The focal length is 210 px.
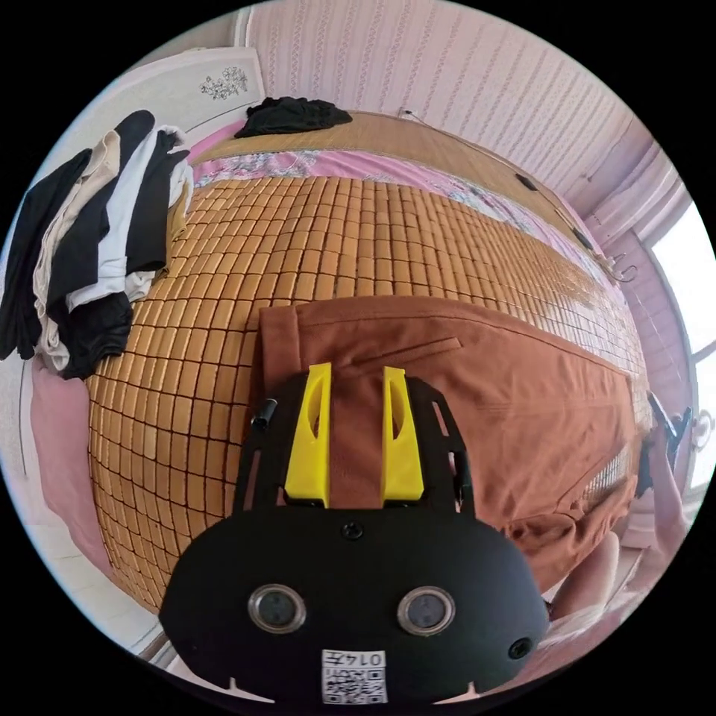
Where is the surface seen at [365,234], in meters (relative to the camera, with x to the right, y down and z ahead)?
(0.009, -0.217, 0.309)

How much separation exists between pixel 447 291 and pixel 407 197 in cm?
26.6

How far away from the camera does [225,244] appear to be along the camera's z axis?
269 mm

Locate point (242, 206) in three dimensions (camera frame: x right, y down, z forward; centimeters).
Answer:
(-23.2, -31.2, 30.1)

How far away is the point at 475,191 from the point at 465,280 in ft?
1.560

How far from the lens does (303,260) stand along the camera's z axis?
0.271 metres

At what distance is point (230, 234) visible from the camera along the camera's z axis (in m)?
0.277

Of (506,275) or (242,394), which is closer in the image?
(242,394)

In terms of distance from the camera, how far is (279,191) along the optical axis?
32.8 centimetres

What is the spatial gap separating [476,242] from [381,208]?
21.1 centimetres

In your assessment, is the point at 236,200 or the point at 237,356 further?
the point at 236,200

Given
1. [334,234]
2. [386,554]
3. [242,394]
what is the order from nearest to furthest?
[386,554] < [242,394] < [334,234]

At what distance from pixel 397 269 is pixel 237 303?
9.07 inches

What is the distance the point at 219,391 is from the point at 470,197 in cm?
74.3

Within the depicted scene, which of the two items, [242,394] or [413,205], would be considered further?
[413,205]

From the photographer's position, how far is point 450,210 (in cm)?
38.1

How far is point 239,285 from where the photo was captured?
0.819 feet

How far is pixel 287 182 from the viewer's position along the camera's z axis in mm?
342

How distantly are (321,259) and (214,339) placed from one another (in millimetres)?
181

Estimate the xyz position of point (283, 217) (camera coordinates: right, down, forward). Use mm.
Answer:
(-137, -264, 305)

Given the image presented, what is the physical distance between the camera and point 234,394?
8.29 inches

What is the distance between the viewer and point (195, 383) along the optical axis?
20.5 centimetres

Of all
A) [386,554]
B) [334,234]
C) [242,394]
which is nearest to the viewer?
[386,554]
